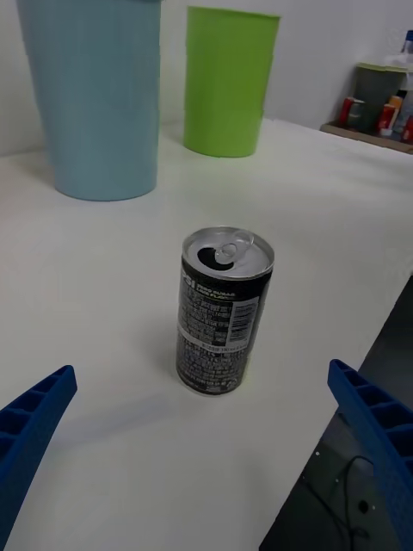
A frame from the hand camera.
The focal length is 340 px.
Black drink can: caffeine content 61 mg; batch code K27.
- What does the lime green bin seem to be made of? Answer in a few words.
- plastic
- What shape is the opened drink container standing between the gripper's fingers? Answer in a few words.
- a cylinder
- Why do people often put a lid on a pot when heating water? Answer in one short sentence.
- A lid traps heat, so the water boils sooner.
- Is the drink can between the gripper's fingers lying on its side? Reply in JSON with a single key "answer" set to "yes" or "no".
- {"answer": "no"}
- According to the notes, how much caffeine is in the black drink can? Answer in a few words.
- 61 mg
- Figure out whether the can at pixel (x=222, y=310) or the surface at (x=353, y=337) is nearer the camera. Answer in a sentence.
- Weighing the surface at (x=353, y=337) against the can at pixel (x=222, y=310) for camera distance, the nearer is the can at pixel (x=222, y=310).
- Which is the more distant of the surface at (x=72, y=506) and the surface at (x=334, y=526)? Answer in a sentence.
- Depth comparison of the surface at (x=72, y=506) and the surface at (x=334, y=526): the farther is the surface at (x=334, y=526).
